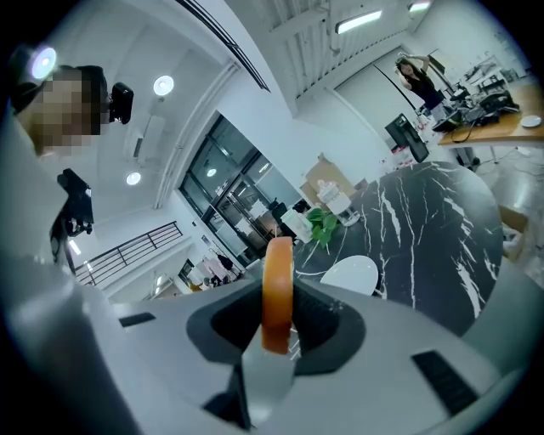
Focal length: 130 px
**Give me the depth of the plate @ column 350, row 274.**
The camera is 26.2 centimetres from the plate @ column 350, row 274.

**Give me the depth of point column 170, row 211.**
The camera is 477.5 centimetres from point column 170, row 211.

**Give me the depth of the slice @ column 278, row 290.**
The camera is 8.8 centimetres from the slice @ column 278, row 290.

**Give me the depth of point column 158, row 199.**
The camera is 418.3 centimetres from point column 158, row 199.

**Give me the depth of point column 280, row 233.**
The camera is 266.2 centimetres from point column 280, row 233.

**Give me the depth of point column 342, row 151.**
The camera is 259.9 centimetres from point column 342, row 151.

